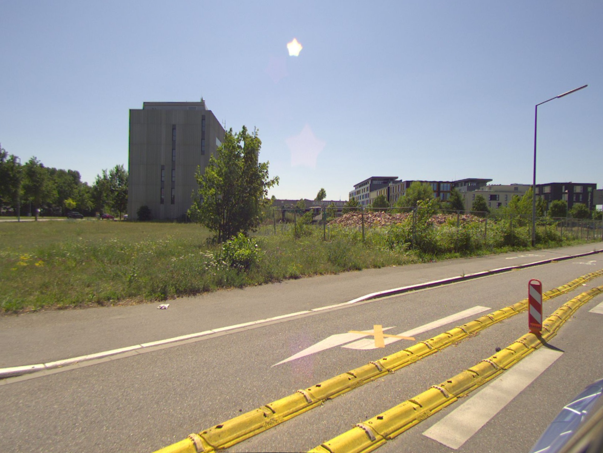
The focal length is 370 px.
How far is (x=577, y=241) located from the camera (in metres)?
29.7

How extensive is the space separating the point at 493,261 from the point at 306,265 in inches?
343

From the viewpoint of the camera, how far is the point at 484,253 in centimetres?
1753

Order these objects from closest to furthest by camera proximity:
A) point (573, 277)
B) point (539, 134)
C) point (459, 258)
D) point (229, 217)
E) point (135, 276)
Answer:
point (135, 276) < point (573, 277) < point (459, 258) < point (229, 217) < point (539, 134)

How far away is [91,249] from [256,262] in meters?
5.40

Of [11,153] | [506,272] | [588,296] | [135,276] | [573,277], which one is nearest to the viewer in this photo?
[135,276]

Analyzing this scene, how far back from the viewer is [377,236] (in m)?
17.1

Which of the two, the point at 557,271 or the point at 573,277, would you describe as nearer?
the point at 573,277

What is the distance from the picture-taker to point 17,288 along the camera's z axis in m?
6.19

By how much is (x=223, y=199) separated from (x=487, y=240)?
13.2 meters

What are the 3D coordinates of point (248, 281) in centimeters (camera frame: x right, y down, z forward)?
(-119, 118, 827)

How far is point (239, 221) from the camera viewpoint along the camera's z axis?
15.8 metres

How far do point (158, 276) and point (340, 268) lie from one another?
16.6 feet

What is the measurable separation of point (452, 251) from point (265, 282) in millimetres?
11081

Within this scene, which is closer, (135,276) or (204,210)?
(135,276)

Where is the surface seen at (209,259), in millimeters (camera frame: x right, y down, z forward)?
(-2158, 739, 8635)

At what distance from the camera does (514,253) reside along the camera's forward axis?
1894cm

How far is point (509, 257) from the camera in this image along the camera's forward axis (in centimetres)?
1649

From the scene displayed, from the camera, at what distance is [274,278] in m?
8.87

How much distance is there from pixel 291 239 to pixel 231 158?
6487mm

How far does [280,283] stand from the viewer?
8567 millimetres

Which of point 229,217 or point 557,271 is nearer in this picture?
point 557,271

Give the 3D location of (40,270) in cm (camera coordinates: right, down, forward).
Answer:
(-570, 93, 780)
